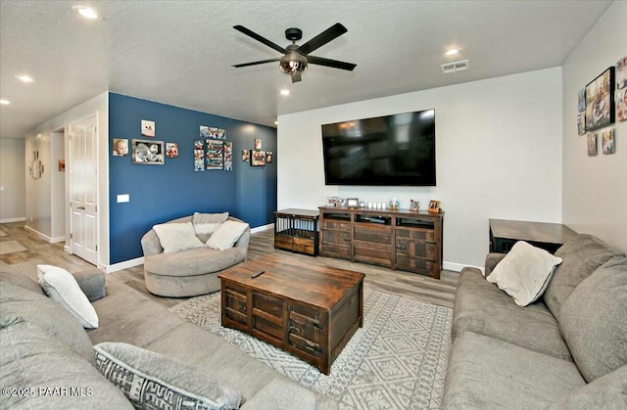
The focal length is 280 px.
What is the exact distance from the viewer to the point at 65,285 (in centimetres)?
165

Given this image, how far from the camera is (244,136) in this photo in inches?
248

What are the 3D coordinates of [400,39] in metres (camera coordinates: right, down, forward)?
(0.82, -1.57, 2.61)

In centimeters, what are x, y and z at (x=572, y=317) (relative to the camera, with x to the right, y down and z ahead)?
(141, 61, 150)

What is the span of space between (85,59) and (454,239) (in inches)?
201

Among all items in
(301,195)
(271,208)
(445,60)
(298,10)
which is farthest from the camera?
(271,208)

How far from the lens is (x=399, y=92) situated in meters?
4.26

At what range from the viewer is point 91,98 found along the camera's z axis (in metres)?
4.32

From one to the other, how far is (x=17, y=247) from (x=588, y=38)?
9.43 meters

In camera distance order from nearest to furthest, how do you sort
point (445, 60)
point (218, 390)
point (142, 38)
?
point (218, 390) < point (142, 38) < point (445, 60)

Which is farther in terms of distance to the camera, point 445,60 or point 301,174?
point 301,174

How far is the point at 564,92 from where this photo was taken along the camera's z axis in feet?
10.6

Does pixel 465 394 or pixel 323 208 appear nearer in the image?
pixel 465 394

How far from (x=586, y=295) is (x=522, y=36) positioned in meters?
2.38

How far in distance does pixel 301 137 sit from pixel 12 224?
30.5 ft

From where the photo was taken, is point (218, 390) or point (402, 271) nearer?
point (218, 390)

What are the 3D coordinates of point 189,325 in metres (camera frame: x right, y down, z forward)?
(-0.80, 0.77, 1.77)

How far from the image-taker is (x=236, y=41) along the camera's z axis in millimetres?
2605

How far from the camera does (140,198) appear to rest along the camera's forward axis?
446cm

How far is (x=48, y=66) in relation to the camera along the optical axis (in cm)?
308

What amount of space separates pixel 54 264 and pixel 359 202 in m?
5.20

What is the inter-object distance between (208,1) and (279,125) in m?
3.74

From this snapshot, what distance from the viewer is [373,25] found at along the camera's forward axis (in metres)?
2.38
